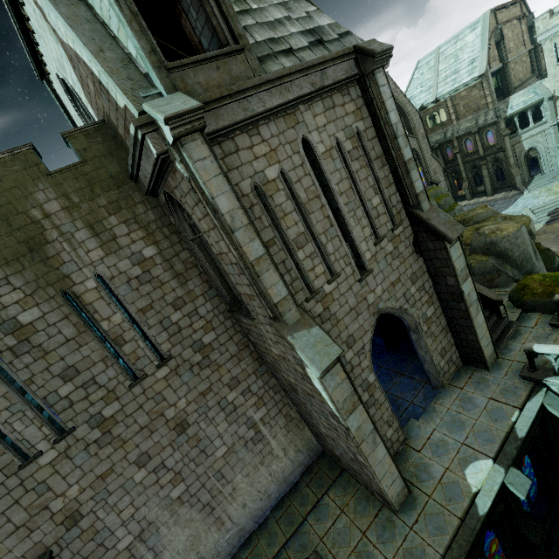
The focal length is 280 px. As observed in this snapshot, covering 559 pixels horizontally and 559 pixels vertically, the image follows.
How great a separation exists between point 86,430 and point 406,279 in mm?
11641

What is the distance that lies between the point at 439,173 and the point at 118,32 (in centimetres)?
4026

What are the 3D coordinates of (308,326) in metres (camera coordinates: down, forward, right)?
(1.23, 7.35, 0.77)

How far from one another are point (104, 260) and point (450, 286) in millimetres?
12013

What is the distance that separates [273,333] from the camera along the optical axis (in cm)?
777

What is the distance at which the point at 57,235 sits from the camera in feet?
26.3

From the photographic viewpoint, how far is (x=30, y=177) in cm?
770

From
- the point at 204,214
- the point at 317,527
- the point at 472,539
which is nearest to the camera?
the point at 204,214

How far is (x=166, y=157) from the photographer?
6.19 metres

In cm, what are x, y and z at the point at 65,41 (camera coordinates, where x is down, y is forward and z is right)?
(-606, 712, -544)

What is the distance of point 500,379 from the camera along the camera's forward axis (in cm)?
1088

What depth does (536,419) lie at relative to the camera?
380 inches

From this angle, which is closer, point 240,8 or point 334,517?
point 240,8

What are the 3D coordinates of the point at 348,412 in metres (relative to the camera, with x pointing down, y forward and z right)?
(3.66, 7.67, 1.91)

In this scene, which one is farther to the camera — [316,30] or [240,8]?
[316,30]

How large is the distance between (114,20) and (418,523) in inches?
594

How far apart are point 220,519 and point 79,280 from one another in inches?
372

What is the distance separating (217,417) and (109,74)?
33.9ft

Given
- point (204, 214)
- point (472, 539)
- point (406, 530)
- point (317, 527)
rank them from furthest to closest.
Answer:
point (317, 527) → point (406, 530) → point (472, 539) → point (204, 214)

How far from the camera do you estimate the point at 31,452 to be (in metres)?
7.85

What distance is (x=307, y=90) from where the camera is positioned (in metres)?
7.80

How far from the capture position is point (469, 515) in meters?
7.93

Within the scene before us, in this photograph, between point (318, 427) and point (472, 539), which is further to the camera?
point (318, 427)
